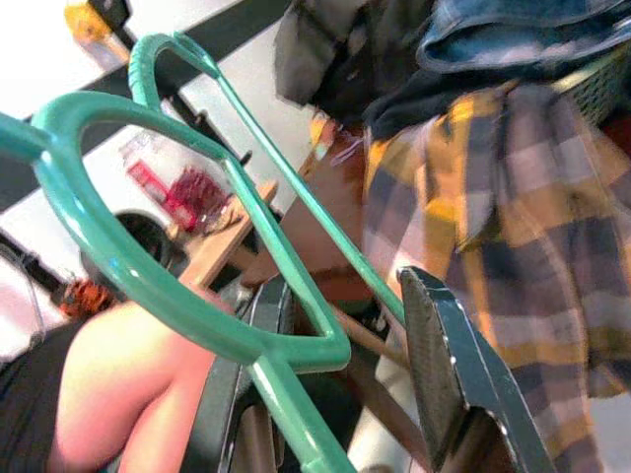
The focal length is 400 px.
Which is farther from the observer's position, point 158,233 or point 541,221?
point 158,233

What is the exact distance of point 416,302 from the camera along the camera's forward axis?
0.311ft

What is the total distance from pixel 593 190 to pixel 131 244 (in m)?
0.366

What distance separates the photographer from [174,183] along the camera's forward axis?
0.965 m

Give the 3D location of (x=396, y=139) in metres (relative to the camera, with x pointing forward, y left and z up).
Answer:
(0.426, -0.081, 0.101)

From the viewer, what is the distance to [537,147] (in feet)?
1.103

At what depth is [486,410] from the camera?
6.4 centimetres

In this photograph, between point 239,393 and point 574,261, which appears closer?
point 239,393

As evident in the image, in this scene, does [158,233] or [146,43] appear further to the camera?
[158,233]

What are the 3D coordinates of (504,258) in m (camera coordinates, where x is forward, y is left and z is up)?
(0.343, -0.157, -0.020)

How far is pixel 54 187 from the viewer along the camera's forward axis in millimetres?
61

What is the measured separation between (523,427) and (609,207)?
336 mm

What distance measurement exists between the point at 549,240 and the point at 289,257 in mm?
300

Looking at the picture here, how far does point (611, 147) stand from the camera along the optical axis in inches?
12.91

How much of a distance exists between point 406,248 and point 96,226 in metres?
0.396

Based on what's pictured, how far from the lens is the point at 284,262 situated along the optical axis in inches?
4.24

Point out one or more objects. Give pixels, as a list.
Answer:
- hanger (188, 297)

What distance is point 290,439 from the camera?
0.064 m
